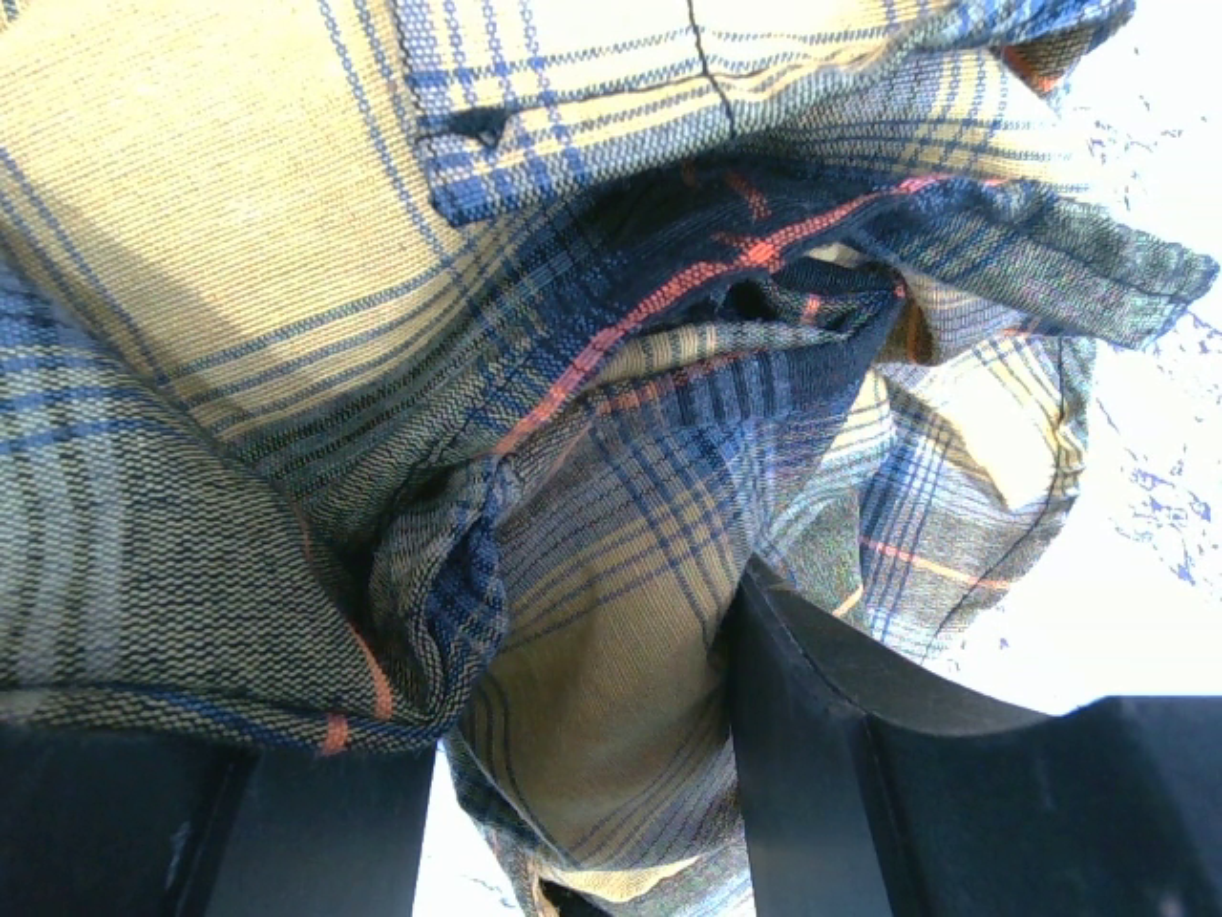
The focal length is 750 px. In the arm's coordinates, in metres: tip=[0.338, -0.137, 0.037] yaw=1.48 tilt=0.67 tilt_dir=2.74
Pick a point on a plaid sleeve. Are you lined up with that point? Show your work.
Plaid sleeve: pixel (573, 478)
Going straight down, the gripper lands at: (584, 562)
Gap right in the picture ≈ -0.010 m
Gap up in the picture ≈ 0.028 m
Picture right, in the arm's axes = (cos(yaw), sin(yaw)) = (cos(1.48), sin(1.48)) = (0.091, 0.996)
Picture up, in the arm's axes = (-sin(yaw), cos(yaw)) = (-0.996, 0.091)
Move = gap right × picture right + gap up × picture up = -0.010 × (0.091, 0.996) + 0.028 × (-0.996, 0.091) = (-0.029, -0.007) m
Target = tip + move = (0.338, -0.137) + (-0.029, -0.007) = (0.309, -0.144) m
Distance to move = √((-0.029)² + (-0.007)²) = 0.030 m
Lined up (within 0.02 m)? 0.030 ≥ 0.02, so no
